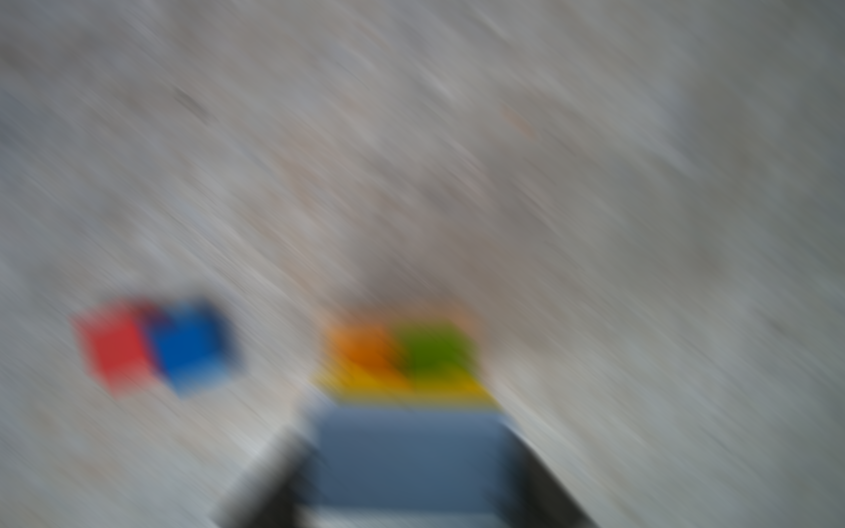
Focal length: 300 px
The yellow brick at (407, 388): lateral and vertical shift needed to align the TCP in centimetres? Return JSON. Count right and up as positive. {"right_cm": 0.1, "up_cm": 0.9}
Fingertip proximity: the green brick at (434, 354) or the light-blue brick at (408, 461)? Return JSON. {"value": "light-blue brick"}
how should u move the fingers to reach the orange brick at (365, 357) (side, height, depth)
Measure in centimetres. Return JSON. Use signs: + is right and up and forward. {"right_cm": -1.7, "up_cm": 0.2, "forward_cm": 4.2}
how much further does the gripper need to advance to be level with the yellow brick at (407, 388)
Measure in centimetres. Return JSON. {"value_cm": 1.7}
